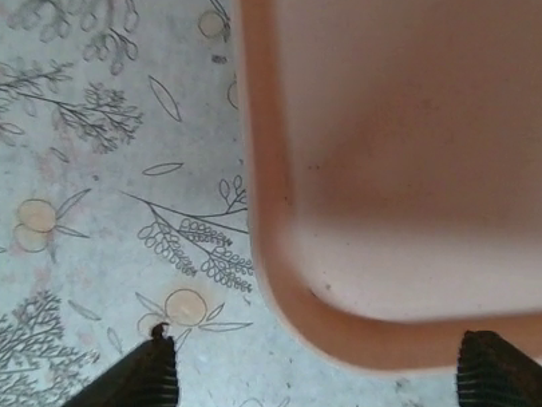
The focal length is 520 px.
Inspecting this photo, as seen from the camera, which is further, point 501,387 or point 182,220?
point 182,220

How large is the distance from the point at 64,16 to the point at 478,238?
0.12 metres

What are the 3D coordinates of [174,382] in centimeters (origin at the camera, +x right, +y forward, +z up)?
(-1.8, 9.8, -3.3)

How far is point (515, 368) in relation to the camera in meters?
0.07

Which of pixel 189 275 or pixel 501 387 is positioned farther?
pixel 189 275

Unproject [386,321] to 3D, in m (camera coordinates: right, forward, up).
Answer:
(0.031, 0.141, -0.032)

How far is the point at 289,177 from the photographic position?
0.14 meters

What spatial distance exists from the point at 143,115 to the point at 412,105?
7.0 centimetres

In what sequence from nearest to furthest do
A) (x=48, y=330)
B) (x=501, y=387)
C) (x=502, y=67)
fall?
(x=501, y=387) < (x=502, y=67) < (x=48, y=330)

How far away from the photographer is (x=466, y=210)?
0.444ft

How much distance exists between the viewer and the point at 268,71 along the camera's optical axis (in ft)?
0.44

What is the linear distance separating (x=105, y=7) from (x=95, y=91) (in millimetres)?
22

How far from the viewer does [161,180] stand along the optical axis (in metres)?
0.14

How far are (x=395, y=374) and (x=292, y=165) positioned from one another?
5.9cm

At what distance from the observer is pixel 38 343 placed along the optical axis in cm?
15.1

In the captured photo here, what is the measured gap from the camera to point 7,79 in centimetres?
14.0

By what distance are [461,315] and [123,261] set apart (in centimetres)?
9.3

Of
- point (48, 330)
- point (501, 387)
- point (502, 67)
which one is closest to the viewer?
point (501, 387)

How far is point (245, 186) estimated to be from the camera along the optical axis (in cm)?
13.8

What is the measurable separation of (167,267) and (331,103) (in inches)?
2.45

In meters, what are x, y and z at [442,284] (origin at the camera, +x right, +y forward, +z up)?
(0.046, 0.139, -0.022)

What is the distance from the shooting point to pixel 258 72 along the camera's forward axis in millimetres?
133
